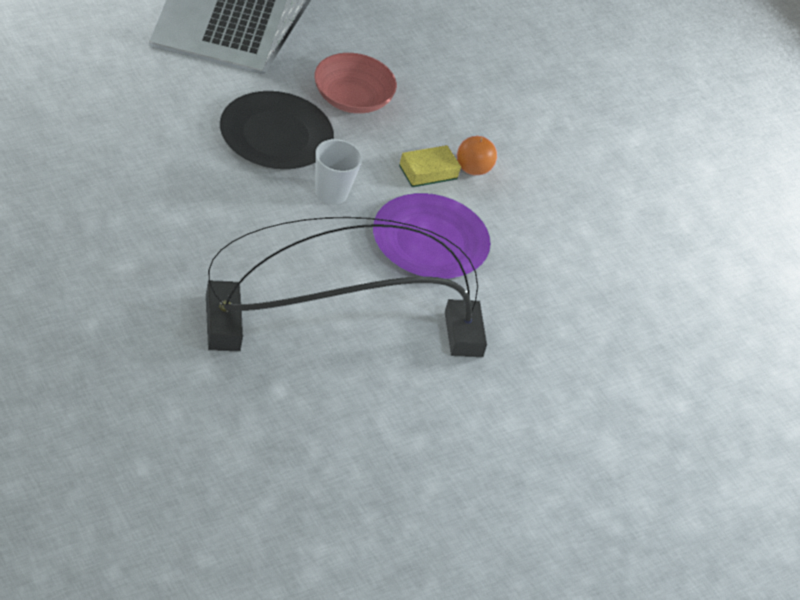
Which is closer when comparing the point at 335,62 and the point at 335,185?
the point at 335,185

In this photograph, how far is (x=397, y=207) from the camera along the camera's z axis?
3.987m

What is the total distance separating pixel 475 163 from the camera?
405.7 centimetres

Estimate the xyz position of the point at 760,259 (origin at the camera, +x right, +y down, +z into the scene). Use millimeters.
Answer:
(685, -77, 4083)

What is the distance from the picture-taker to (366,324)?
3.789 metres

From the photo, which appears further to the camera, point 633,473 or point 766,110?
point 766,110

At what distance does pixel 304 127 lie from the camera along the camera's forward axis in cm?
410.7

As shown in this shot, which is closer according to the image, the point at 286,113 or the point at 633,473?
the point at 633,473

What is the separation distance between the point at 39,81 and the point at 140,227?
1.373 ft

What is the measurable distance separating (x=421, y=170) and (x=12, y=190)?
0.759 m

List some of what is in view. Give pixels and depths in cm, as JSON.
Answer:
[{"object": "plate", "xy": [424, 249], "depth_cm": 393.7}]

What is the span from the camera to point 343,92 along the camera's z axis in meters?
4.196

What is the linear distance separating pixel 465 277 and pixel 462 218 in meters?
0.304

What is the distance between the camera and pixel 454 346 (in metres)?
3.752

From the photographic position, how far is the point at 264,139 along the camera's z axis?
406.5cm

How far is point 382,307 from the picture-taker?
3824mm

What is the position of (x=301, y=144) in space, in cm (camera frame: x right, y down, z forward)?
(-18.7, -29.5, 407.3)

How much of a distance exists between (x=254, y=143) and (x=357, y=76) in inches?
11.67
